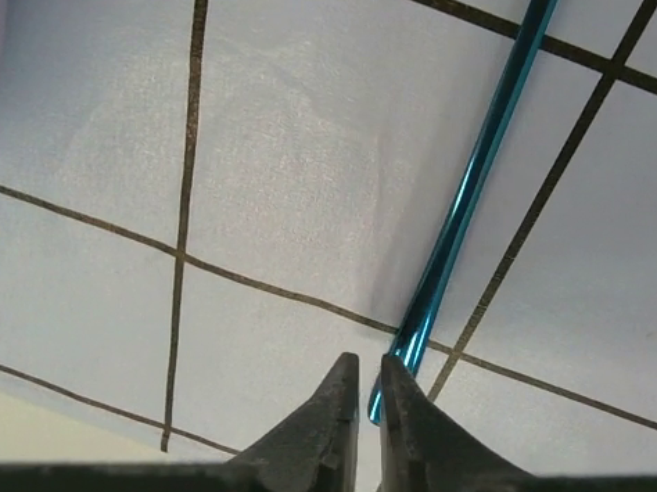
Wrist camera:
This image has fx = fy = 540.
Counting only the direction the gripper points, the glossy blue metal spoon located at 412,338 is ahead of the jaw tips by 0.6 cm.
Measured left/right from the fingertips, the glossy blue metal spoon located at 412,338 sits 1.3 cm to the right.
